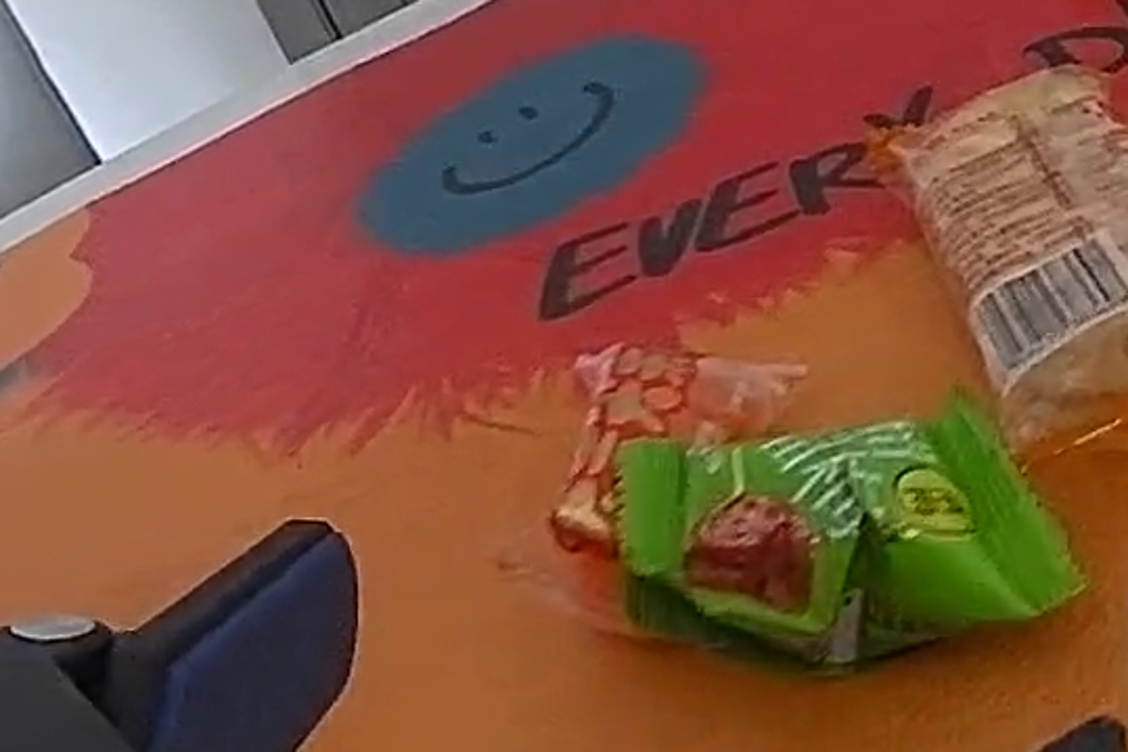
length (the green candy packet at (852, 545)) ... 58mm
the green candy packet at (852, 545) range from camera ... 204mm
